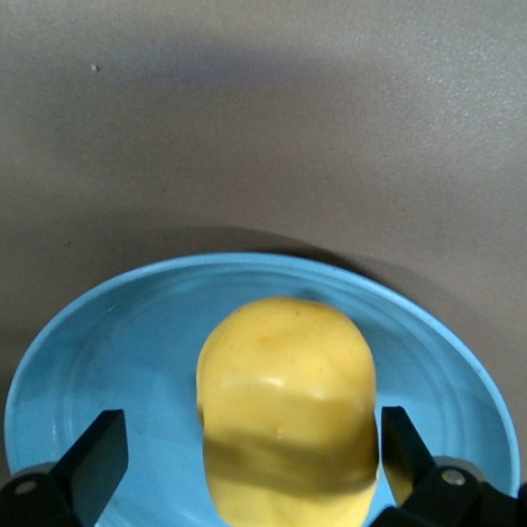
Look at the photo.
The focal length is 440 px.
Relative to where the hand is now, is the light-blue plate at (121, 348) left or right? left
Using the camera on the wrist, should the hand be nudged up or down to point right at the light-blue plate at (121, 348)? up
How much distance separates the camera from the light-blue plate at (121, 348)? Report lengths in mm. 166mm
